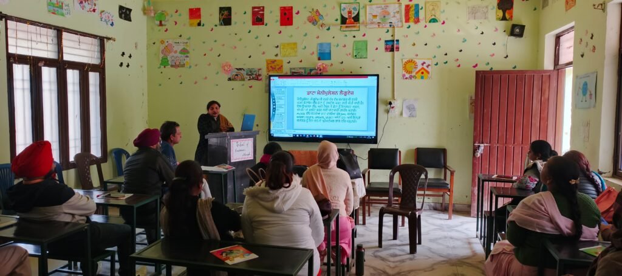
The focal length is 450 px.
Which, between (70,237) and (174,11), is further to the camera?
(174,11)

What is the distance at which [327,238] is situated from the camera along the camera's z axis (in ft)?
8.96

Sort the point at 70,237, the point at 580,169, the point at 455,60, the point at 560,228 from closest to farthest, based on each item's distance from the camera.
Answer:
the point at 560,228, the point at 70,237, the point at 580,169, the point at 455,60

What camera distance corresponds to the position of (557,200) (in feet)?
7.75

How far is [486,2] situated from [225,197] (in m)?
3.97

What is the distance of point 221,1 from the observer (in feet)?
20.4

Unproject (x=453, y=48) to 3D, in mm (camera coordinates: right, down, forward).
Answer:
(1813, -1140, 5699)

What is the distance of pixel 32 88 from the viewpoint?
15.1ft

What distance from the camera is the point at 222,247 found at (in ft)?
7.10

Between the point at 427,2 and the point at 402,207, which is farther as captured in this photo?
the point at 427,2

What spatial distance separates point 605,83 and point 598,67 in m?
0.18

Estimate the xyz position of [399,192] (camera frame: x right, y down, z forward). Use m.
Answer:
(1.01, 0.62, 5.12)

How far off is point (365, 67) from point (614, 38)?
9.25 ft

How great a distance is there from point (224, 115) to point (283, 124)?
894 mm

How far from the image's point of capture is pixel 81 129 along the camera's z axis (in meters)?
5.38

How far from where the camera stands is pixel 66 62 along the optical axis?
16.5ft

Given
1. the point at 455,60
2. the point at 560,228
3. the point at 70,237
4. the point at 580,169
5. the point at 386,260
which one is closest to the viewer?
the point at 560,228

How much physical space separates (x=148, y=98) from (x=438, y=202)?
172 inches

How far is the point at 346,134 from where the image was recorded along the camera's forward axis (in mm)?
5922

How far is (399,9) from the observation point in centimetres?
577

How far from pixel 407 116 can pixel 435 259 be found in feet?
7.75

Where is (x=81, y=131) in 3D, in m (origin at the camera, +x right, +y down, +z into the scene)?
(-2.76, -0.08, 5.38)

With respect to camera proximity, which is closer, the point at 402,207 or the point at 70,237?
the point at 70,237
